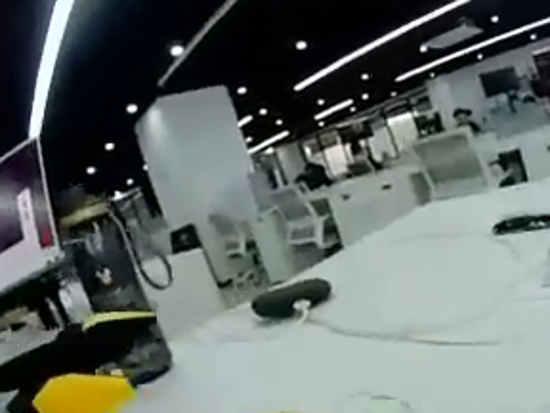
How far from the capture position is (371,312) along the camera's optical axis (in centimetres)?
42.4

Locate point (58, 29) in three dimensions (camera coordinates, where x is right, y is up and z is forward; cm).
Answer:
(-159.9, 132.0, 245.4)

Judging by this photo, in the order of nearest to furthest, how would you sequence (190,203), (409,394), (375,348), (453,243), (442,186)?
(409,394)
(375,348)
(453,243)
(442,186)
(190,203)

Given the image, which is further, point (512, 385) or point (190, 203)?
point (190, 203)

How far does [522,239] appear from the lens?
46.4cm

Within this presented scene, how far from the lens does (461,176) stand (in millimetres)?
2174

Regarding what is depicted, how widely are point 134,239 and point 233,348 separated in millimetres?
181

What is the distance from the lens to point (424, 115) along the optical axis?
481.0 centimetres

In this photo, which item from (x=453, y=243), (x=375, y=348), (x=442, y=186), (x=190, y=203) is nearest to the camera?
(x=375, y=348)

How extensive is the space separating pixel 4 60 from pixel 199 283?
8.540 feet

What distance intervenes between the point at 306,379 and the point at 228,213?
4426 mm

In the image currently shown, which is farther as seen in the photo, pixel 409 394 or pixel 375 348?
pixel 375 348

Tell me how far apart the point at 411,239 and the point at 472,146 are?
1.654m

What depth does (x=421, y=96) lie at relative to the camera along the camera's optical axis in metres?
4.925

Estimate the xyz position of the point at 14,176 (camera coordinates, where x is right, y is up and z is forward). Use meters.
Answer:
(-0.524, 0.071, 0.688)

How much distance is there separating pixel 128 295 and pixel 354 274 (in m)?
0.339

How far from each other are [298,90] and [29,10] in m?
3.695

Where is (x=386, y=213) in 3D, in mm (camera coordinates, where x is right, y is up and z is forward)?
(780, -41, 2753)

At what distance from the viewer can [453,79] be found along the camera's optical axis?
4.949 m

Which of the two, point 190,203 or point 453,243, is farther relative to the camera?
point 190,203

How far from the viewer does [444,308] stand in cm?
36.0

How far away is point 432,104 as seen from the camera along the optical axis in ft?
15.983

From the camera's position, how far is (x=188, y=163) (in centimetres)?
474.7
